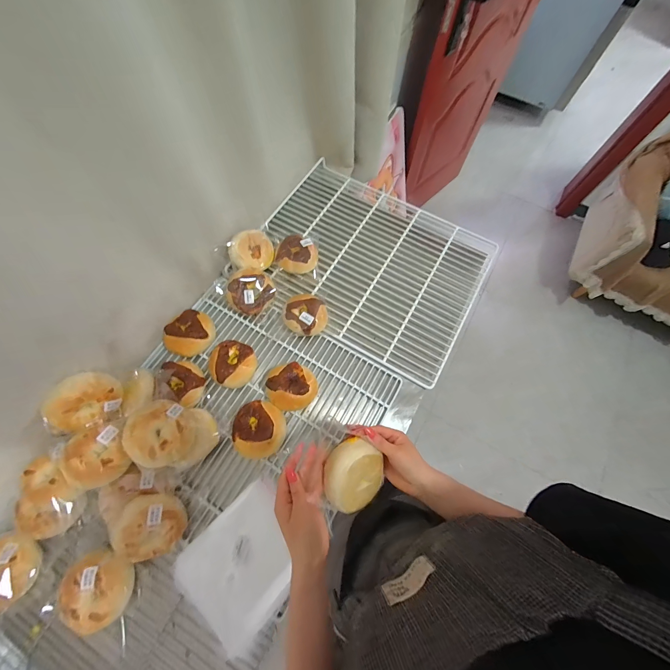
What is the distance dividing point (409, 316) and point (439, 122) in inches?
40.98

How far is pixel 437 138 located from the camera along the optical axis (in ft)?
4.367

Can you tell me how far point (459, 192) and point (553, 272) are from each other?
706mm

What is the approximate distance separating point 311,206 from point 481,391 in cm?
112.6

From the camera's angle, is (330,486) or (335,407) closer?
(330,486)

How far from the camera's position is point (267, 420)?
57.7 cm

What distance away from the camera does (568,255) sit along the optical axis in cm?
160.7

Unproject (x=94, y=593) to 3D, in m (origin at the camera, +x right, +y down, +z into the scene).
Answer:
(-0.381, 0.410, 0.458)

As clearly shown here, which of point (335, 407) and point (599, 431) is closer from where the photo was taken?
point (335, 407)

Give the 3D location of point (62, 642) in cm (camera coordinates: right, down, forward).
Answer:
(-44.0, 49.7, 46.7)

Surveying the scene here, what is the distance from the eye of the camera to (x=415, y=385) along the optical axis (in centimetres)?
65.8

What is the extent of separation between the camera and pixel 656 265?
125.1 centimetres

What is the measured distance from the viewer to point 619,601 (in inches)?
7.66

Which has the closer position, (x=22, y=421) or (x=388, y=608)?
(x=388, y=608)

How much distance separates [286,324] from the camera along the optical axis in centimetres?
67.9

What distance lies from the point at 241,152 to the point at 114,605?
32.96 inches

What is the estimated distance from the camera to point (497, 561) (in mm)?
270

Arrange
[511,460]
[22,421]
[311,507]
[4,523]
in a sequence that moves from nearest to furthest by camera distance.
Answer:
[311,507] < [22,421] < [4,523] < [511,460]

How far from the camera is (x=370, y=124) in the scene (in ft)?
2.524

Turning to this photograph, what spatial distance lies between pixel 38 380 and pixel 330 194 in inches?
30.27

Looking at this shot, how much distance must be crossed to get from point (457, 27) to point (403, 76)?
0.844 ft

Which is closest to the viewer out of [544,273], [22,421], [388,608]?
[388,608]

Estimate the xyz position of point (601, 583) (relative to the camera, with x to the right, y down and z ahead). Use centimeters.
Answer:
(19.3, 18.0, 20.9)
